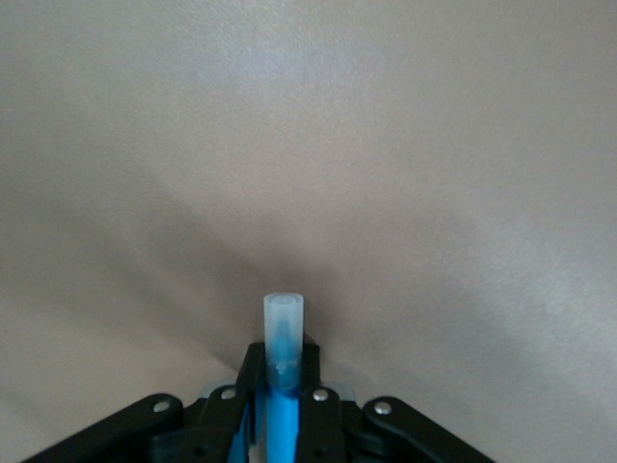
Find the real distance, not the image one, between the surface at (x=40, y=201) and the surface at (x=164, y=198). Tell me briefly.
Best guess: 54 mm.
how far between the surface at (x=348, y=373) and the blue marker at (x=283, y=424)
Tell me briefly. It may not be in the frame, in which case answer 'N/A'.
They're about 34 mm apart.
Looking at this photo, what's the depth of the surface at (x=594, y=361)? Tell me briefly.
Depth: 153 mm.
